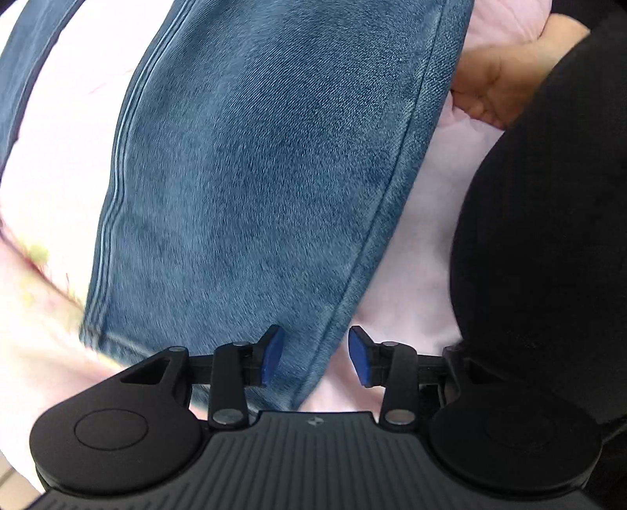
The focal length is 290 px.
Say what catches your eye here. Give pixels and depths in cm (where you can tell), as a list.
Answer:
- jeans (255,177): 12.7 cm
- pink sheet (423,235)

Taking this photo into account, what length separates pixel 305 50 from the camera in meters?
0.10

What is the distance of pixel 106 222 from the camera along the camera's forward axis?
14.0cm

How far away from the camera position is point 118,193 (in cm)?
13.4

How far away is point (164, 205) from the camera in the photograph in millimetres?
137

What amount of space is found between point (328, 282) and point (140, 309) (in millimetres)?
121

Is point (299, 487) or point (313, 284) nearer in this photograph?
point (299, 487)

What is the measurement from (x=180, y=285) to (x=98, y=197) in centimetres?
7.8

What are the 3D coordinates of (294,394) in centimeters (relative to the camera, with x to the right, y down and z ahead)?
(-1.3, 8.0, 16.3)

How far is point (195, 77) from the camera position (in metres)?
0.11

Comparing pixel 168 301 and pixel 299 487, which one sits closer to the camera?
pixel 299 487

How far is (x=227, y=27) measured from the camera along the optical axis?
0.10m

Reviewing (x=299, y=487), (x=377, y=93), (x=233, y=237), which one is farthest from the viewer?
(x=233, y=237)

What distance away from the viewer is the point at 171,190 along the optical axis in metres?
0.13

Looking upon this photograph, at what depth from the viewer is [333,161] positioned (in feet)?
0.40

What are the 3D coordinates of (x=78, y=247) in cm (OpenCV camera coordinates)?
(-15.7, -1.0, 14.5)

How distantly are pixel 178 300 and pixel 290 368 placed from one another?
7.6 centimetres

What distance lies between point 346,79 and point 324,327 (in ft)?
0.40
